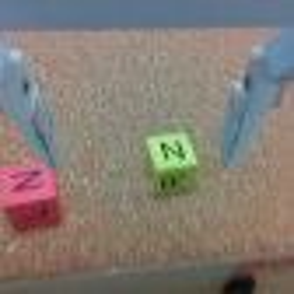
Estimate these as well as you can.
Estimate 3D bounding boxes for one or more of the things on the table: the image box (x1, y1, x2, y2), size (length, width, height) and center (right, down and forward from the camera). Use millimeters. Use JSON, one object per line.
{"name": "yellow-green letter cube", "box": [144, 133, 200, 196], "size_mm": [37, 37, 35], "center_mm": [18, 16, 305]}

